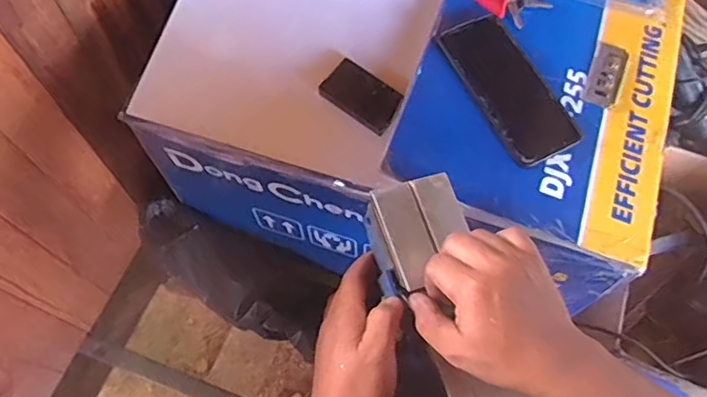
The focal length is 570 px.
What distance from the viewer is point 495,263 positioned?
39.8 cm

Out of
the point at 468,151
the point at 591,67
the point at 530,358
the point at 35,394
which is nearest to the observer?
the point at 530,358

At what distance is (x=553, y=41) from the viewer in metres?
0.606

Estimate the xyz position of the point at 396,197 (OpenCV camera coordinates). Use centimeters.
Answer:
(3.6, -0.1, 47.7)

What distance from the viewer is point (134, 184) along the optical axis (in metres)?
0.854

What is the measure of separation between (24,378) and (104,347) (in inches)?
6.01

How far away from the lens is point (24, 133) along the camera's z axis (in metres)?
0.610

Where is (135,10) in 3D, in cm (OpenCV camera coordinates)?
(-27.0, -23.3, 71.2)

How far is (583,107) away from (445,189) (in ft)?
0.626

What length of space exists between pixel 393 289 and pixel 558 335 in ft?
0.426

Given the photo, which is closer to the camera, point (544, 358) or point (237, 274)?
point (544, 358)

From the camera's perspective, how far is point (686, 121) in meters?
0.996

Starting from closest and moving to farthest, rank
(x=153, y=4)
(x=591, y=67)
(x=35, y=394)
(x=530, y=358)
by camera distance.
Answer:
(x=530, y=358)
(x=591, y=67)
(x=153, y=4)
(x=35, y=394)

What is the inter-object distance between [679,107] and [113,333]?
43.39 inches

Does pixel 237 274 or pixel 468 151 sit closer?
pixel 468 151

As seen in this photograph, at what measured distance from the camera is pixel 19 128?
60.1 centimetres

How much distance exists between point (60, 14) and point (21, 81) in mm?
82

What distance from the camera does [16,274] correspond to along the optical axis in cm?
68.3

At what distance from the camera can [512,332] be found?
0.378 metres

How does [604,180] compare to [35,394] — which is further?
[35,394]

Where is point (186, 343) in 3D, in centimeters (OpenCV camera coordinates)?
(-51.1, 44.2, 174.4)

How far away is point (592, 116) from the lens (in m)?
0.568

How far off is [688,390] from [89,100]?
0.838 meters
